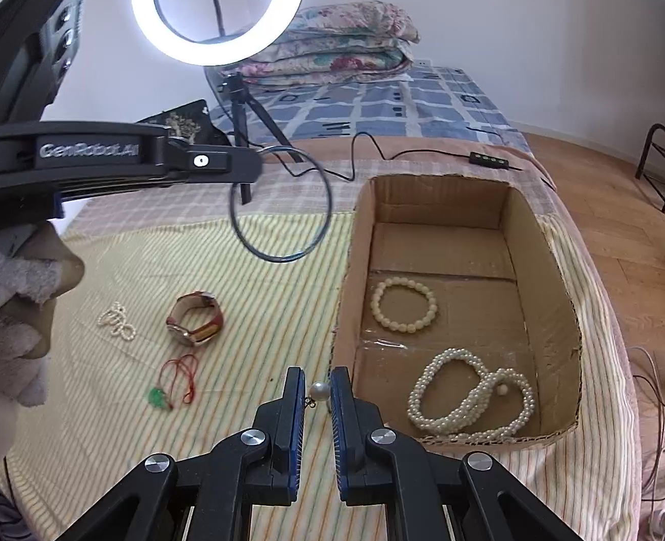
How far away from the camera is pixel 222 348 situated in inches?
10.65

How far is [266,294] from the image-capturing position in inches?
12.20

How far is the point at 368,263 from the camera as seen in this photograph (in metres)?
0.305

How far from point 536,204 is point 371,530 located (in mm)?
430

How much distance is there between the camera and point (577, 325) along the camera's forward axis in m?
0.170

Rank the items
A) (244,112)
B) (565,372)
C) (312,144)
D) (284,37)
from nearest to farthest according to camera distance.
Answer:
(565,372) → (244,112) → (312,144) → (284,37)

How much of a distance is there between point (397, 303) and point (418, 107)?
0.666 m

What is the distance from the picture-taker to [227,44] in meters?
0.326

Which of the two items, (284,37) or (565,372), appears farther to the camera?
(284,37)

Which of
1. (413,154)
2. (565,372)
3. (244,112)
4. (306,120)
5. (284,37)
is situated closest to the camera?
(565,372)

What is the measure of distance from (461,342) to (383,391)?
78 mm

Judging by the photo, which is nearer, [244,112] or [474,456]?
[474,456]

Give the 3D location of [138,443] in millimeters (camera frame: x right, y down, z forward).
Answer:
(-173, 151, 209)

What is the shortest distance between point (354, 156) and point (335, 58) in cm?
71.8

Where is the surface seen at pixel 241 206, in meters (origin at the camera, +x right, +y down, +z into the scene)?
(-0.131, -0.094, 0.436)

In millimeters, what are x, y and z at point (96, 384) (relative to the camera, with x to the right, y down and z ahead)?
(-257, 119, 253)

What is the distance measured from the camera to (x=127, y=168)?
0.078m

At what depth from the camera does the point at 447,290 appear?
0.279 metres

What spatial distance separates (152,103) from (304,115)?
495 mm

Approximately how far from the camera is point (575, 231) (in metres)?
0.350

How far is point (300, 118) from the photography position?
74.3 centimetres

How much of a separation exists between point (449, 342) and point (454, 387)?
0.041m

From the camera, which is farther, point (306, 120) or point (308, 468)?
point (306, 120)
